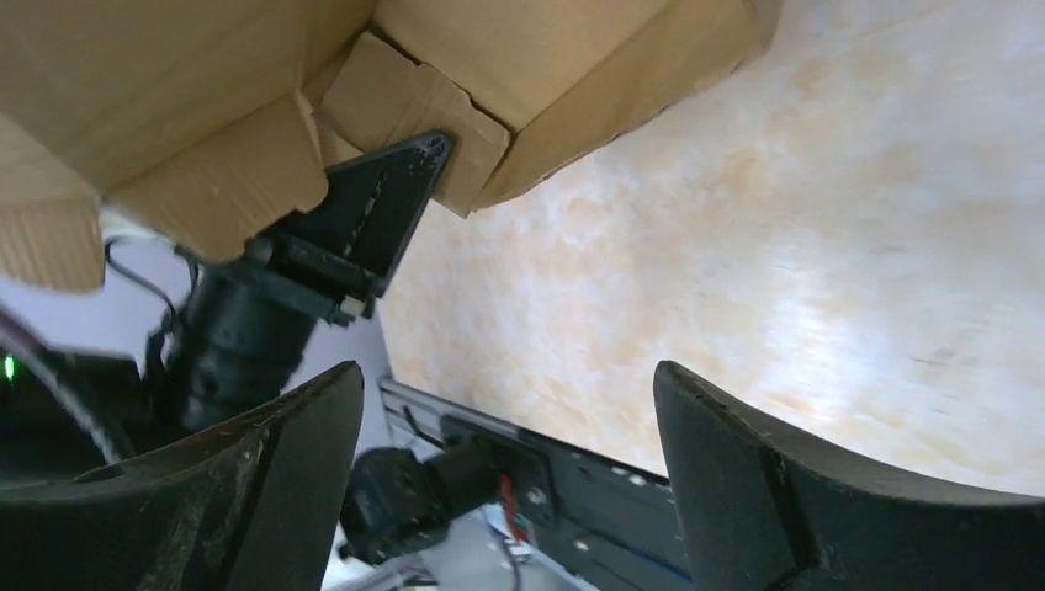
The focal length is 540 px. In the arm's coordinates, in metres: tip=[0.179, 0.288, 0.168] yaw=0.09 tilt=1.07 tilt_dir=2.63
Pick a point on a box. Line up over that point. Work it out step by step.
Box: at (136, 153)
Spot straight below the gripper: (809, 278)
Error right in the image ≈ -0.116 m
Error up in the image ≈ 0.055 m
Image right, in the arm's axes = (cos(yaw), sin(yaw)) = (cos(0.09), sin(0.09)) = (0.996, 0.090)
Image up, in the arm's axes = (-sin(yaw), cos(yaw)) = (-0.090, 0.996)
Move = error right * image right + error up * image up = -0.116 * (0.996, 0.090) + 0.055 * (-0.090, 0.996) = (-0.120, 0.044) m
Goal = tip + move = (0.179, 0.288) + (-0.120, 0.044) = (0.059, 0.332) m
Length of the move = sqrt((-0.120)^2 + 0.044^2) = 0.128 m
Lined up to begin with (within 0.02 m)? 0.128 >= 0.02, so no
